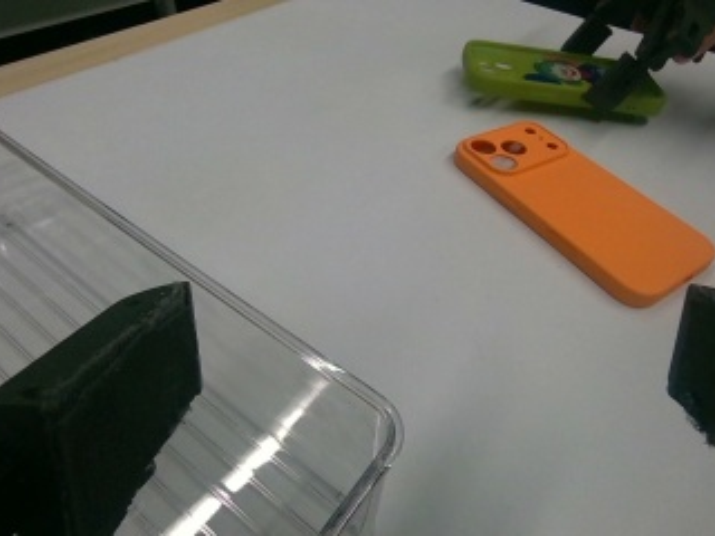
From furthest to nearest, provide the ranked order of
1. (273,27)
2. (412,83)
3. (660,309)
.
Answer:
(273,27), (412,83), (660,309)

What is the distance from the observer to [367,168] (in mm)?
307

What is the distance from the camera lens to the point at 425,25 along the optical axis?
473 mm

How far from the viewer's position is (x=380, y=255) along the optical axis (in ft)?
0.837

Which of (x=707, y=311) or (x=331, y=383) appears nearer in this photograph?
(x=707, y=311)

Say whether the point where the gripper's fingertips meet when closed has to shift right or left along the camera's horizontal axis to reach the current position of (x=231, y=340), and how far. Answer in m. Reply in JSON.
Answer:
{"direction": "left", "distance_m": 0.060}

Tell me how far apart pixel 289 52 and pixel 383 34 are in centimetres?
9.7

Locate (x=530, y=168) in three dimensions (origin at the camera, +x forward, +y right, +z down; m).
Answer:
(0.293, 0.107, -0.061)

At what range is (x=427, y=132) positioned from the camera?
33.9 centimetres

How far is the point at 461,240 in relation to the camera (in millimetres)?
265

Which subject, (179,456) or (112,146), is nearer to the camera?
(179,456)

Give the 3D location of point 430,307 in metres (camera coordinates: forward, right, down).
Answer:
(0.232, 0.035, 0.019)

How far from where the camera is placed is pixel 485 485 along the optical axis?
0.175 meters

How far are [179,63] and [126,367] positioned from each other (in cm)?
38.8

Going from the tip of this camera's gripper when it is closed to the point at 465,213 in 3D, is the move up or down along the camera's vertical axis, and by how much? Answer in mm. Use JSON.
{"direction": "up", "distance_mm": 40}

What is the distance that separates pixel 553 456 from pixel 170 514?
13.9 centimetres

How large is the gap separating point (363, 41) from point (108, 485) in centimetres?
44.5

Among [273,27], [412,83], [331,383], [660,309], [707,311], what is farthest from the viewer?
[273,27]

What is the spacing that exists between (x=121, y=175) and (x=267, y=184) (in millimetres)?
85

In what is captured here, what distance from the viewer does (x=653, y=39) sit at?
0.303 m

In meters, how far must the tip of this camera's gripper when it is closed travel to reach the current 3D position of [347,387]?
0.033

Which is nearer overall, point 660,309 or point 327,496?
point 327,496

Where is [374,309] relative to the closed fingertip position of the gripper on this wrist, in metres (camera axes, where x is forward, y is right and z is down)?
(0.118, -0.009, 0.012)

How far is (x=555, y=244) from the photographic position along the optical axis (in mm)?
259

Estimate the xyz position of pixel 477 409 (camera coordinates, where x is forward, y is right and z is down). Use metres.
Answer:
(0.196, 0.049, 0.058)

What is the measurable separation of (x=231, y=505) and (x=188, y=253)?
129mm

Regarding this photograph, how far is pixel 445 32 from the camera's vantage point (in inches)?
18.29
